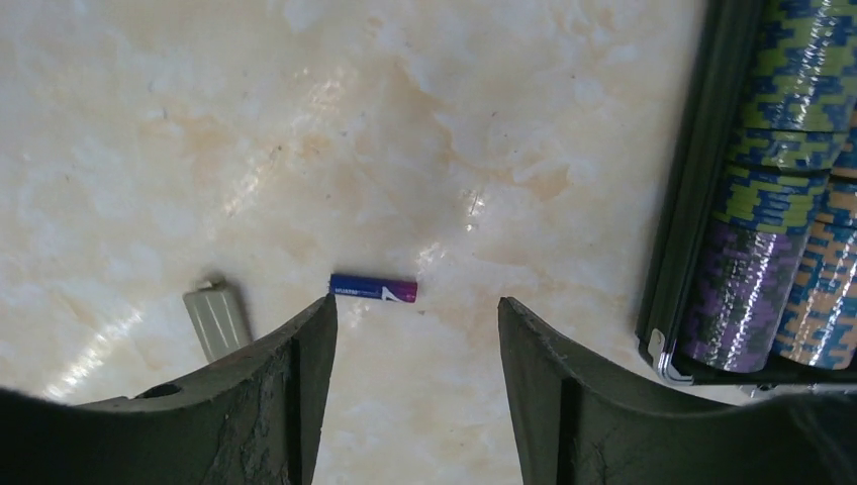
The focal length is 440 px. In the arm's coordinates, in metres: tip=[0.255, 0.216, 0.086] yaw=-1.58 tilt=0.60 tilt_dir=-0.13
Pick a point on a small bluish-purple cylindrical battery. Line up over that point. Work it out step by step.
Small bluish-purple cylindrical battery: pixel (376, 288)
Going straight down, the gripper lands at: (407, 247)
Error right in the image: about -0.016 m
Error up in the image: about -0.019 m
Image right, in the arm's axes = (cos(yaw), sin(yaw)) = (cos(-1.58), sin(-1.58)) = (-0.009, -1.000)
Image up, in the arm's axes = (-sin(yaw), cos(yaw)) = (1.000, -0.009)
Move = error right * image right + error up * image up = -0.016 * (-0.009, -1.000) + (-0.019) * (1.000, -0.009) = (-0.019, 0.016) m
Goal = tip + move = (0.255, 0.216) + (-0.019, 0.016) = (0.236, 0.232) m
Length of the move = sqrt((-0.019)^2 + 0.016^2) = 0.025 m
Lined up to begin with (within 0.02 m)? 0.025 >= 0.02, so no
